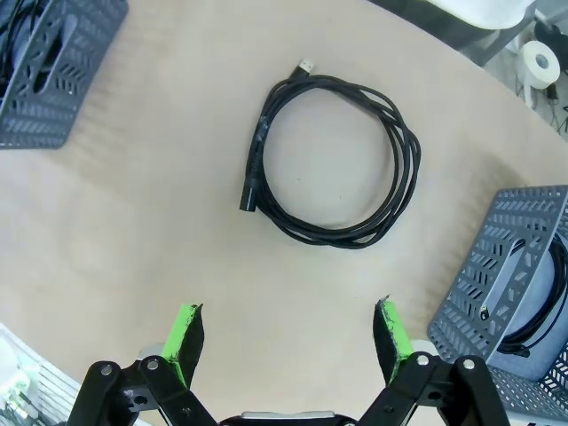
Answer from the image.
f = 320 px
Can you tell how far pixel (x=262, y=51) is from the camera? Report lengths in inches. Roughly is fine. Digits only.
12
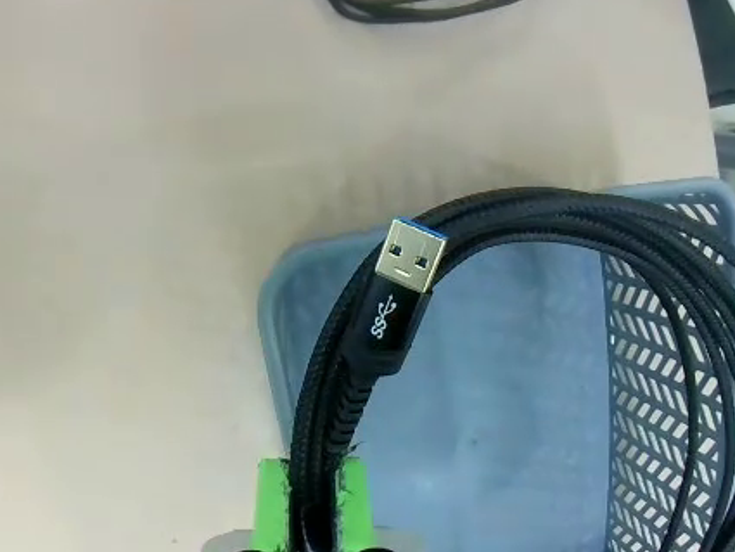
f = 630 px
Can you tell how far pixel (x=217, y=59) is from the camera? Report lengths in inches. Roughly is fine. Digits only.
13
